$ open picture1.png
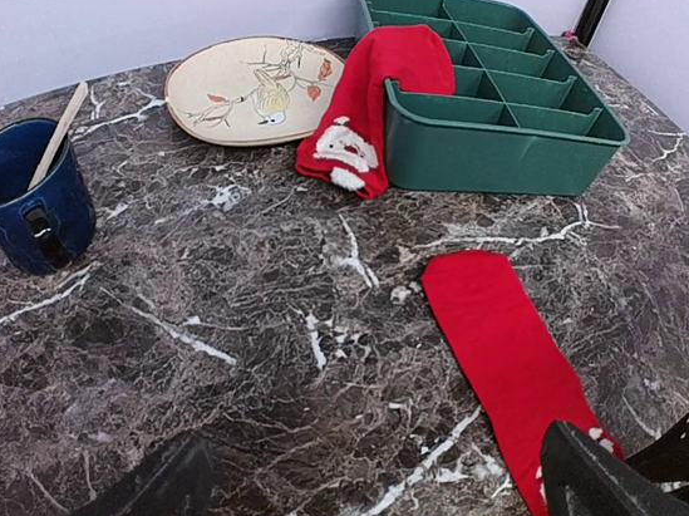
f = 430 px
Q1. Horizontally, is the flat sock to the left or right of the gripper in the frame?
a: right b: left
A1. a

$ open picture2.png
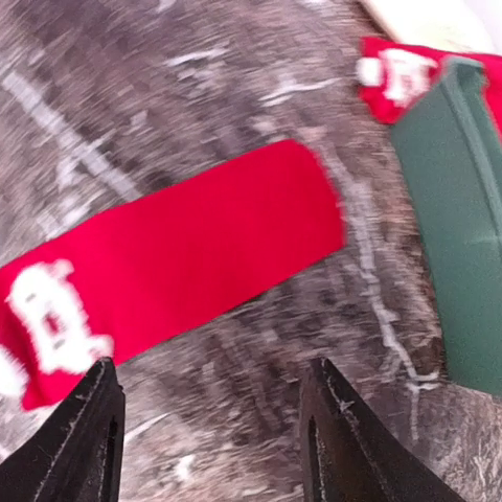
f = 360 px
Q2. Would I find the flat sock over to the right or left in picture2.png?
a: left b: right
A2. a

